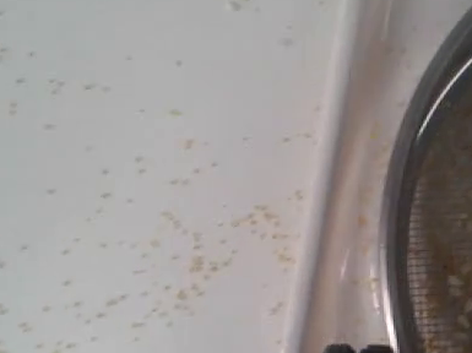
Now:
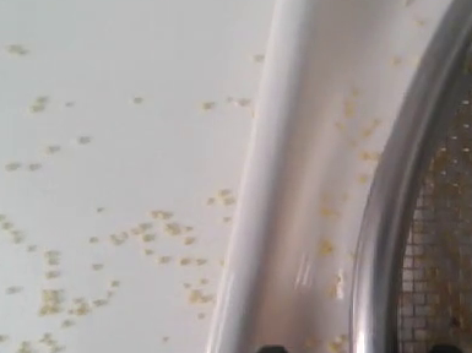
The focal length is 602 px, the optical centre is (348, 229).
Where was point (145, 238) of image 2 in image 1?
[251, 222]
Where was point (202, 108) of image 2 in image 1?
[283, 141]
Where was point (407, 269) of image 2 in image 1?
[413, 230]
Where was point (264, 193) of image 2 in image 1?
[323, 190]
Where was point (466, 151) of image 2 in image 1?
[447, 156]
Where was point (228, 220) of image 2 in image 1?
[300, 209]
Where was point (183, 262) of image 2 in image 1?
[273, 237]
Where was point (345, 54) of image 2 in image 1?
[369, 102]
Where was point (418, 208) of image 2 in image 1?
[418, 192]
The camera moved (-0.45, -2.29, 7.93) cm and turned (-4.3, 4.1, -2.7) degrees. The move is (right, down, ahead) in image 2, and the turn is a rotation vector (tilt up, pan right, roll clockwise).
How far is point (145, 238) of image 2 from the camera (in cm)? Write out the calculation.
Same point in image 1: (251, 222)
Lens distortion: small
Corrected for the turn = (251, 222) rotated by (4.3, -4.1, 2.7) degrees = (207, 171)
Shift in y = 171 - 238 = -67 px
Pixels from centre = 171 - 229 = -58 px
Depth = (focal length * move down - pixels from centre * move ahead) / shift = (602 * (-2.29) - (-58) * 7.93) / (-67) = (-1378.58 - (-459.94)) / (-67) = -918.64 / (-67) = 13.7 cm
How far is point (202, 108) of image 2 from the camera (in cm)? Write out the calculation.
Same point in image 1: (283, 141)
Lens distortion: small
Corrected for the turn = (283, 141) rotated by (4.3, -4.1, 2.7) degrees = (243, 89)
Shift in x = 243 - 202 = 41 px
Pixels from centre = 243 - 348 = -105 px
Depth = (focal length * move right - pixels from centre * move ahead) / shift = (602 * (-0.45) - (-105) * 7.93) / 41 = (-270.9 - (-832.65)) / 41 = 561.75 / 41 = 13.7 cm
